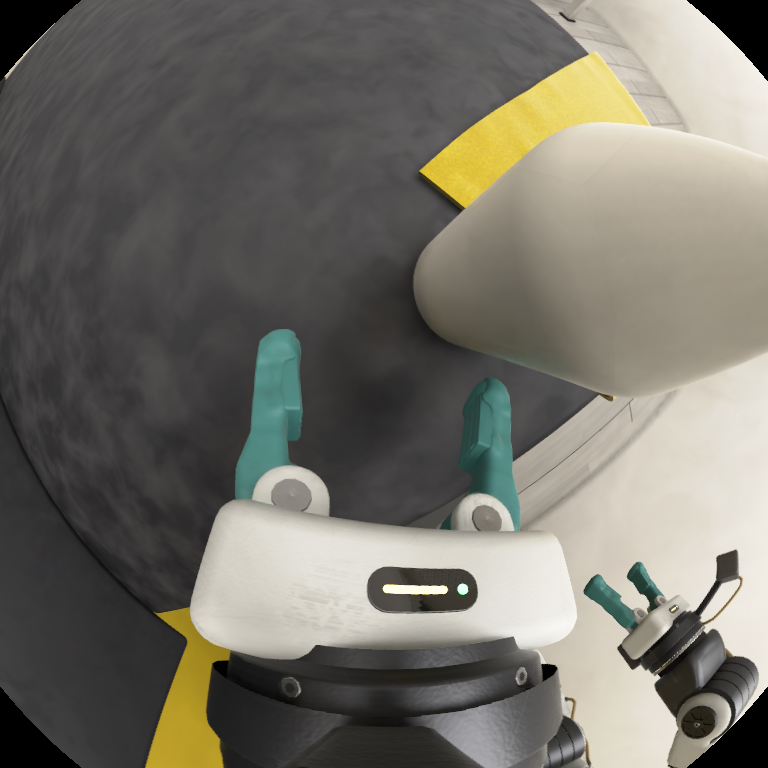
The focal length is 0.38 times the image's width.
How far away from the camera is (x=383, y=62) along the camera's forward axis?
0.375 ft

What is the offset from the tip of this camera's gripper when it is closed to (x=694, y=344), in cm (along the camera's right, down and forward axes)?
(4.6, -0.2, -9.6)

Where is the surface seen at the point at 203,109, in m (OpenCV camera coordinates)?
(-0.124, -0.188, 0.110)

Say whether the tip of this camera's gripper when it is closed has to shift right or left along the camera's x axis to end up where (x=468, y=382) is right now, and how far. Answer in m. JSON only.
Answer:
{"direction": "right", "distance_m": 0.048}

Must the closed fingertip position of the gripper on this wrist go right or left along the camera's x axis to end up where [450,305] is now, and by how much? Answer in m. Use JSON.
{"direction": "right", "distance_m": 0.021}

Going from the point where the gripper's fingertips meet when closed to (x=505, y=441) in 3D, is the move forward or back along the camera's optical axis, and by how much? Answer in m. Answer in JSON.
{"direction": "back", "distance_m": 0.024}

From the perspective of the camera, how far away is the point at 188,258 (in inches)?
5.39

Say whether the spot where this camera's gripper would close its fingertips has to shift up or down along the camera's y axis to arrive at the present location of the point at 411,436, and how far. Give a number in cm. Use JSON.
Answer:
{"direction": "down", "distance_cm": 3.6}

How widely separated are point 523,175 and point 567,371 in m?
0.042

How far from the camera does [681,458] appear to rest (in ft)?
2.602

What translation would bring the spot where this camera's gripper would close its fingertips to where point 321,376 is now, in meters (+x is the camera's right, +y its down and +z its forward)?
(-0.036, 0.000, 0.037)

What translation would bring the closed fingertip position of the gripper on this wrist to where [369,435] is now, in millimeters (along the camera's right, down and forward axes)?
(-10, 35, 48)

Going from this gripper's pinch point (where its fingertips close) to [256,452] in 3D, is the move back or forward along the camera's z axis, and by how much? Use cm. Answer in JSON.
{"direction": "back", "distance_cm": 5.4}

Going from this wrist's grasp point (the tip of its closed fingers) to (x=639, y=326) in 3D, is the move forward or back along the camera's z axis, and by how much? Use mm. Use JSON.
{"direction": "back", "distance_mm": 90}

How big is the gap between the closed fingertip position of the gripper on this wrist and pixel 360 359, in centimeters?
4.1

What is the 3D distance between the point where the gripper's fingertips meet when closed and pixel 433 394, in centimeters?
5.4

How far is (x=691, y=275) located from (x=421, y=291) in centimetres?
11.6

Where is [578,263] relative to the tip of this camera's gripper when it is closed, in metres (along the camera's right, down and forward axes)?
(0.029, -0.015, -0.086)

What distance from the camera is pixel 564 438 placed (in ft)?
3.430
